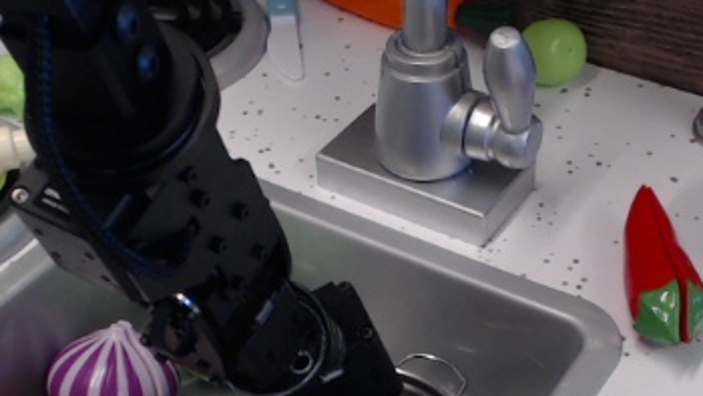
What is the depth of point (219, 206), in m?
0.338
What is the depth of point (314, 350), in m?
0.423
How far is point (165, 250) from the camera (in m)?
0.332
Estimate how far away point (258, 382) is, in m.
0.416
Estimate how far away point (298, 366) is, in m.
0.422
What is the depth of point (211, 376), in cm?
41.1
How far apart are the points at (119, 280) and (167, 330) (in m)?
0.070
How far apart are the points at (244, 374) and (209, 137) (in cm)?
11.9
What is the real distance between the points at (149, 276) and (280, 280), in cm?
7.6
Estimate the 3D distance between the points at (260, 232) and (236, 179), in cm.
2.8
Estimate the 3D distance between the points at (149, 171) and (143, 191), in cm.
1.0
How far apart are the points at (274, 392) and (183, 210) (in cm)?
10.8
